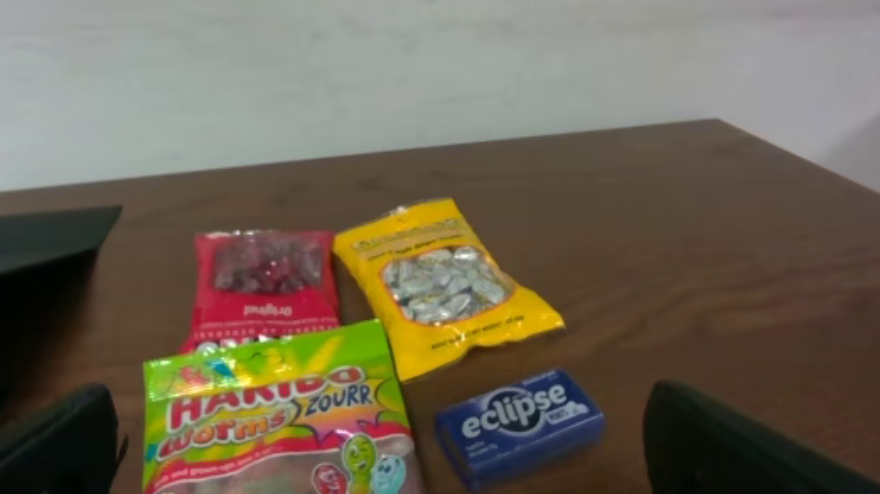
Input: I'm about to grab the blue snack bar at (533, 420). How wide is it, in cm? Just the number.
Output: 4.0
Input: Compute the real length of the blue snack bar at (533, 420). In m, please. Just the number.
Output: 0.079
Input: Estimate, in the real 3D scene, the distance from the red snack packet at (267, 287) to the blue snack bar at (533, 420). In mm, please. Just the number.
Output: 190
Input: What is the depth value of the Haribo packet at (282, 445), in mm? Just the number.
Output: 265
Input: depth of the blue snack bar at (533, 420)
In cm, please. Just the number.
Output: 27.2
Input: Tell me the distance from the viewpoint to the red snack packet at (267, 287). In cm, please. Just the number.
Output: 37.2
